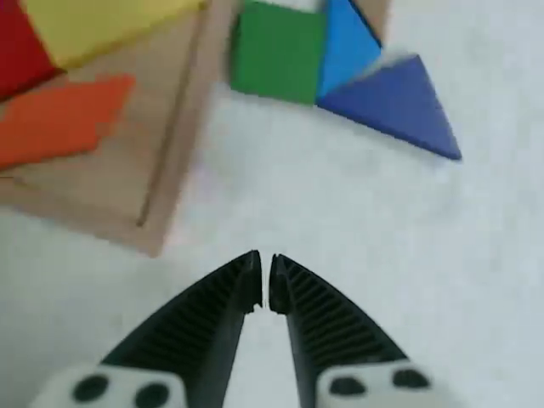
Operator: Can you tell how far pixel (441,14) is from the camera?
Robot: 17.9 centimeters
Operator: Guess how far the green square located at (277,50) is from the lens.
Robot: 17.1 centimeters
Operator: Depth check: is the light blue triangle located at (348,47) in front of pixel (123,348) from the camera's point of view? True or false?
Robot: false
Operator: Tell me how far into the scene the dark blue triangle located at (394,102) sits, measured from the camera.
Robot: 17.3 centimeters
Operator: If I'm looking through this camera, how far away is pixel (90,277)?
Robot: 18.0 centimeters
